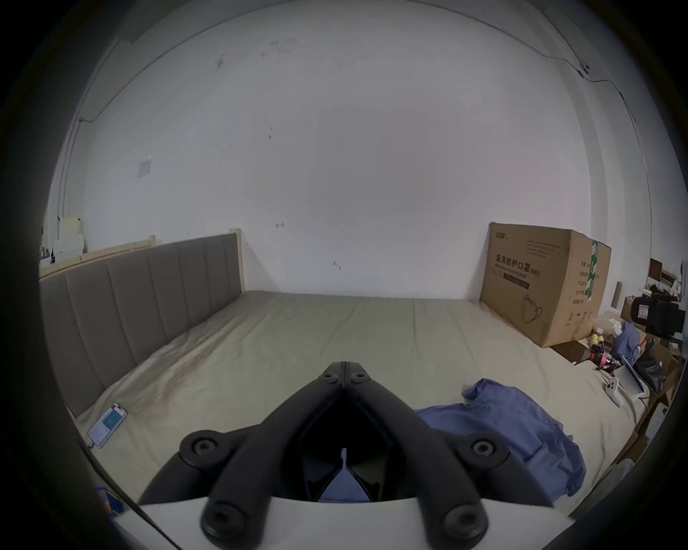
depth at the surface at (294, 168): 102 cm
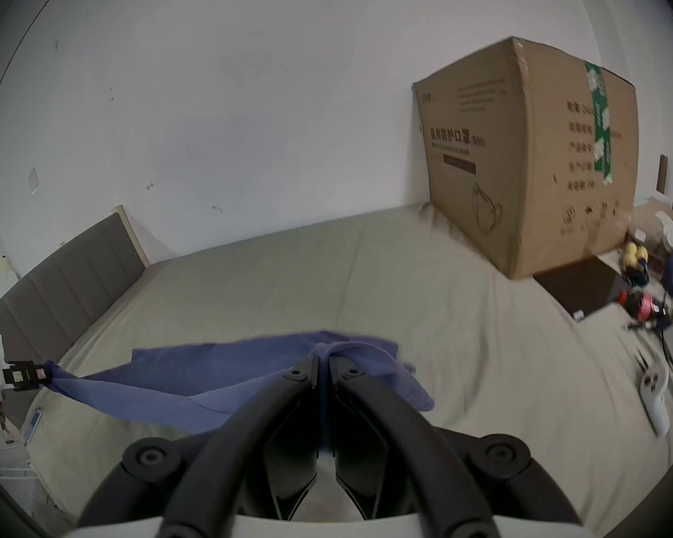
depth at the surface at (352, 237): 80 cm
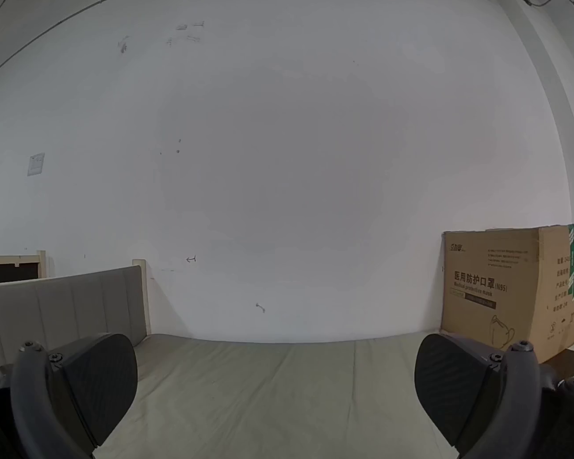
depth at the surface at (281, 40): 117 cm
